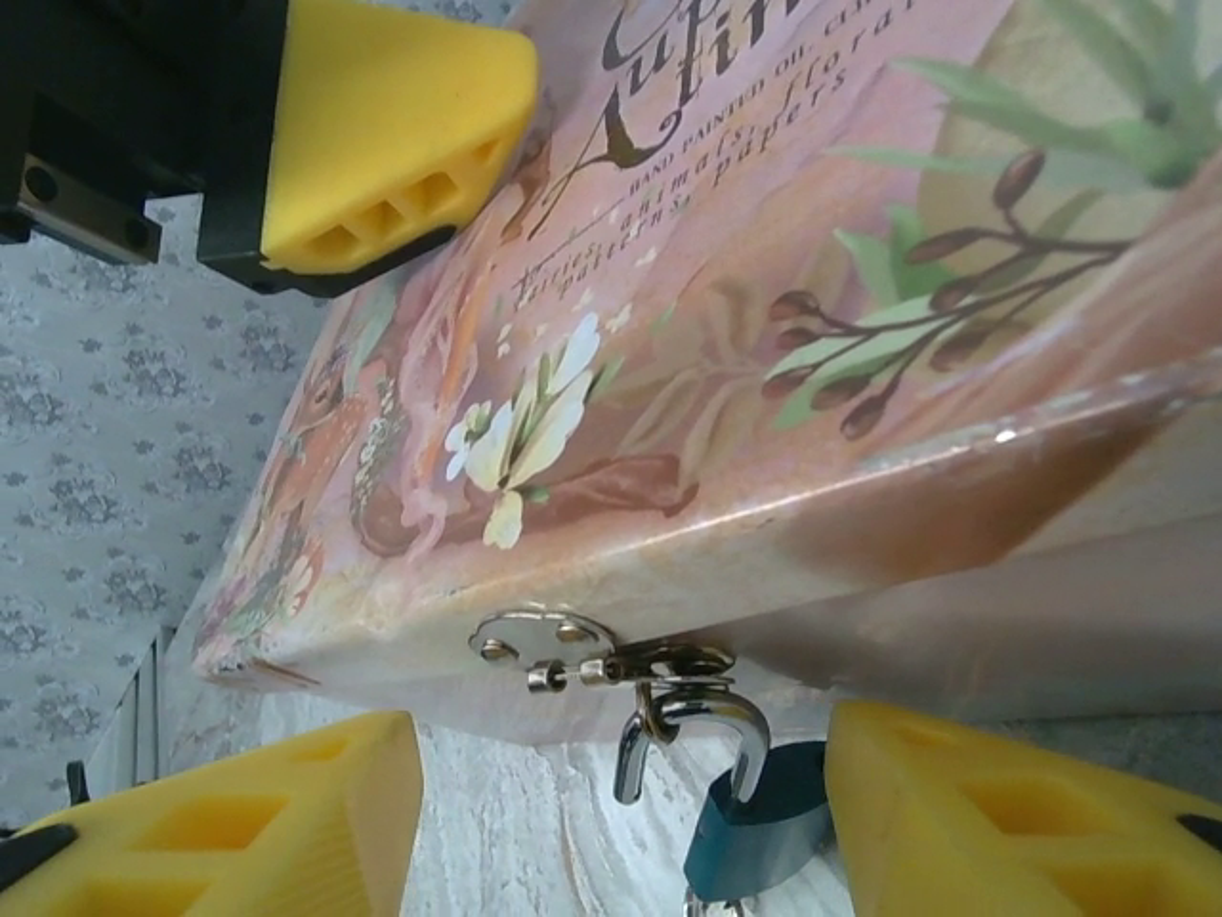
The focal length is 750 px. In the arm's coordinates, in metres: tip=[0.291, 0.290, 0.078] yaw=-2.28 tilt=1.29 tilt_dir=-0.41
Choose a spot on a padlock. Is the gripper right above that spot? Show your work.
Padlock: pixel (749, 845)
Where the gripper would land: (744, 782)
Error right in the image ≈ -0.010 m
Error up in the image ≈ -0.004 m
Image right, in the arm's axes = (cos(yaw), sin(yaw)) = (cos(-2.28), sin(-2.28)) = (-0.651, -0.759)
Image up, in the arm's axes = (-sin(yaw), cos(yaw)) = (0.759, -0.651)
Move = error right × image right + error up × image up = -0.010 × (-0.651, -0.759) + (-0.004) × (0.759, -0.651) = (0.003, 0.010) m
Target = tip + move = (0.291, 0.290) + (0.003, 0.010) = (0.294, 0.300) m
Distance to move = √(0.003² + 0.010²) = 0.010 m
Lined up (within 0.02 m)? 0.010 < 0.02, so yes
